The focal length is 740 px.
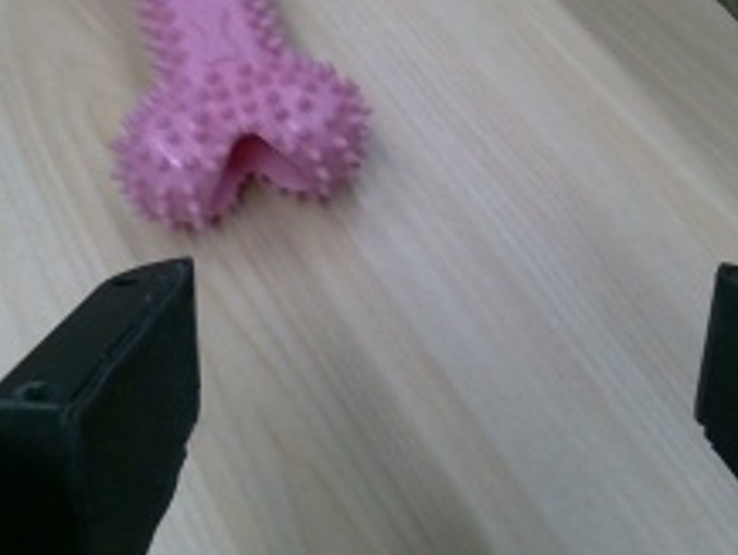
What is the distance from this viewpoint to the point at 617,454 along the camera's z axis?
16.3cm

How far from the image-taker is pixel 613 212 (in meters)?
0.185

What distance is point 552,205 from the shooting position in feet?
0.606

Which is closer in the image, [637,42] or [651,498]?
[651,498]

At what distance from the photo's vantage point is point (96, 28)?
0.659 feet

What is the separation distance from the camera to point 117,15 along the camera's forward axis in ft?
0.665

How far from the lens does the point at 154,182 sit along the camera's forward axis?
15.6 centimetres

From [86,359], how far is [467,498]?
0.105 metres

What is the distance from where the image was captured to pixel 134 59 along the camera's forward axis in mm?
198

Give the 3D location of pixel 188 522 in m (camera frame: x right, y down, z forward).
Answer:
(-0.037, 0.051, 0.155)

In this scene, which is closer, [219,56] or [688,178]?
[219,56]

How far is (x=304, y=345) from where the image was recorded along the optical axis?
170mm

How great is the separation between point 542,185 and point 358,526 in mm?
94

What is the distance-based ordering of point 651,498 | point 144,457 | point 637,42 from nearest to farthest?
1. point 144,457
2. point 651,498
3. point 637,42

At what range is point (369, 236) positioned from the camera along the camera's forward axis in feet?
0.591

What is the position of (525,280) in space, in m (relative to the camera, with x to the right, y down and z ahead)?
(0.037, 0.001, 0.177)

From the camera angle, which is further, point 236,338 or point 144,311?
point 236,338

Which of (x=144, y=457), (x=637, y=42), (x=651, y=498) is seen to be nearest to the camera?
(x=144, y=457)

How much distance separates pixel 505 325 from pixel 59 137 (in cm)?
12.1

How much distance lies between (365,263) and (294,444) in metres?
0.045

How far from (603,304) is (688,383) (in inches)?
1.01

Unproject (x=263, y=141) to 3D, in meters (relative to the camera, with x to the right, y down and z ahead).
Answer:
(-0.024, -0.031, 0.169)
